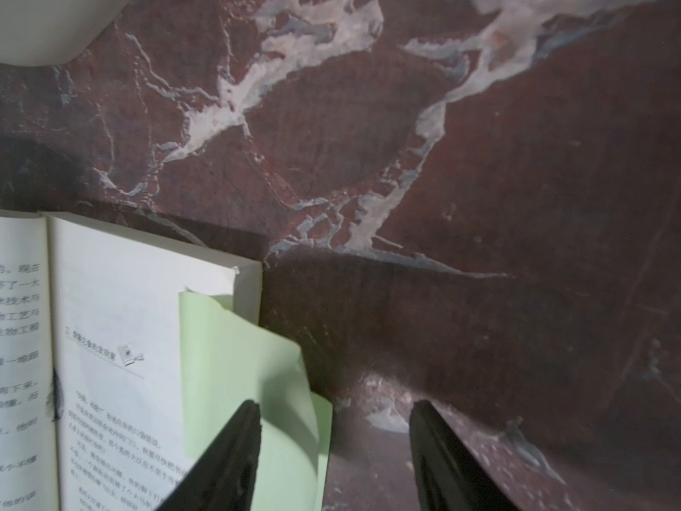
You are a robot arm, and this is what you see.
(1) What's the z-distance of the point at (542, 411) from the camera? A rough figure will do.
Solution: 96 mm
(2) What's the z-distance of the point at (158, 365) from the camera? A rough figure will do.
Solution: 135 mm
(3) What's the z-distance of the point at (384, 60) from the camera? A rough figure will do.
Solution: 97 mm
(4) What's the z-distance of the point at (265, 365) from the camera? A rough figure will do.
Solution: 103 mm
(5) What's the z-distance of the point at (521, 182) from the camera? A rough figure will do.
Solution: 89 mm
(6) What's the z-distance of the point at (201, 291) from the camera? A rough figure will do.
Solution: 119 mm
